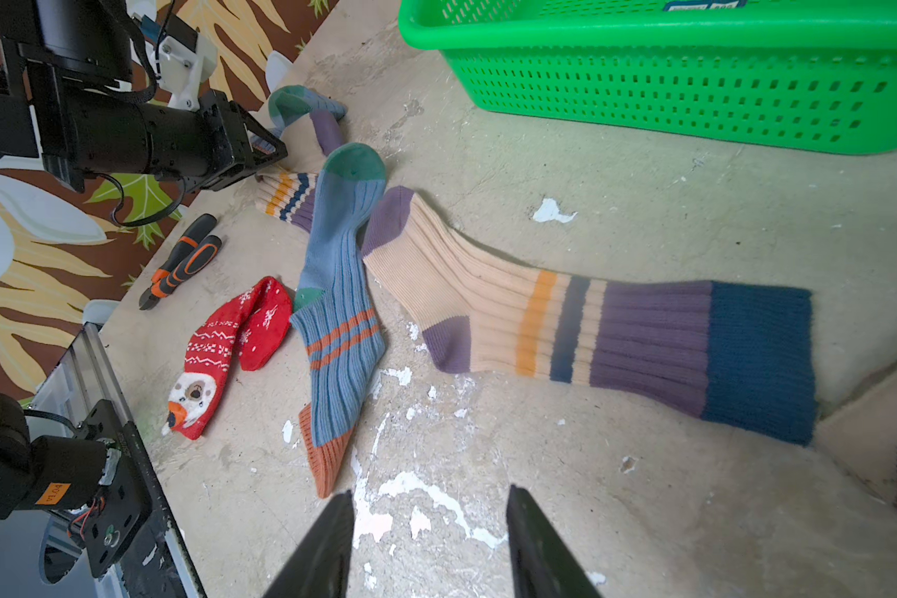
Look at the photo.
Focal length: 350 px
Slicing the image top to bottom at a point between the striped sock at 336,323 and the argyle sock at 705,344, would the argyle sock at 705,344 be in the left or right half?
right
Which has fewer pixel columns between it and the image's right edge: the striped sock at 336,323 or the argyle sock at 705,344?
the argyle sock
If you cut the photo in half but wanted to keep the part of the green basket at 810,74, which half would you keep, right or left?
right
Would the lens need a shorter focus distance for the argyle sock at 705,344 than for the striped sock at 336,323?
yes
